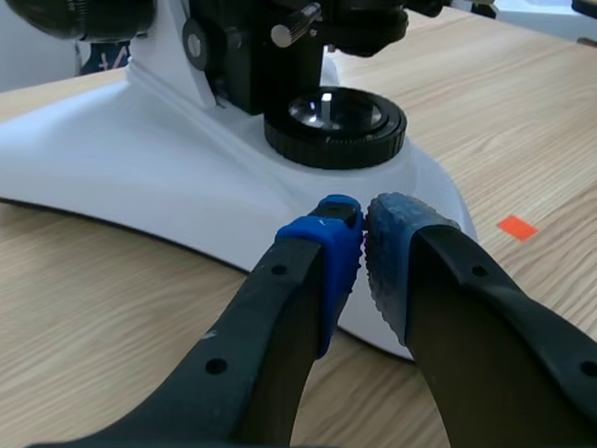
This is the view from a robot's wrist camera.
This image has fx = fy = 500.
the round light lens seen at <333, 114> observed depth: 22.1 cm
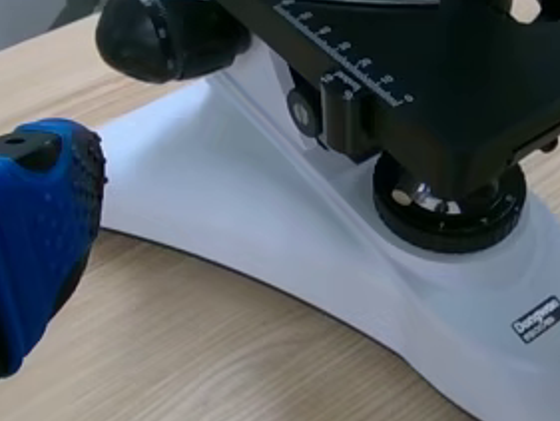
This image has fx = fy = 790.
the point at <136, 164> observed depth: 39.6 cm
